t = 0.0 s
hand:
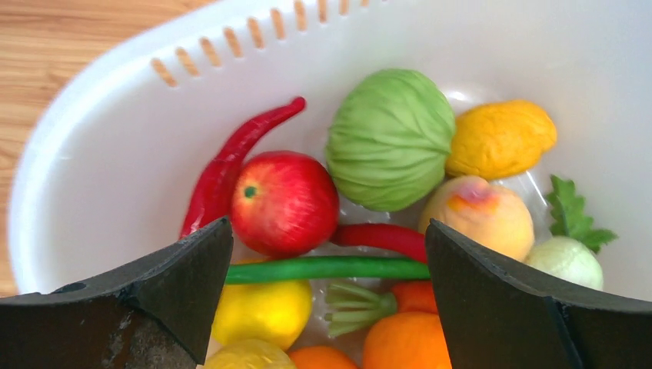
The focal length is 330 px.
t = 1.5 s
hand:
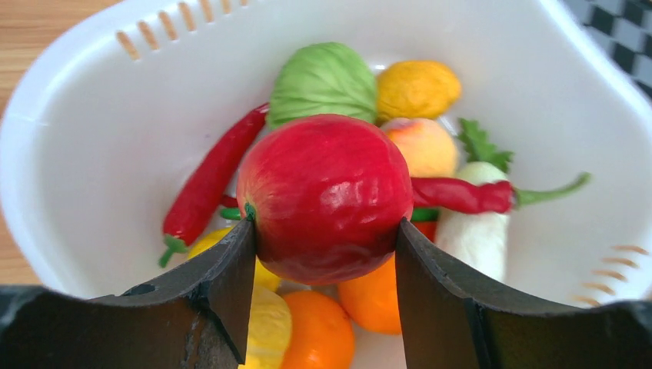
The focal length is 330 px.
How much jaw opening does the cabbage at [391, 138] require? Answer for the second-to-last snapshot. Around 8.0 centimeters.
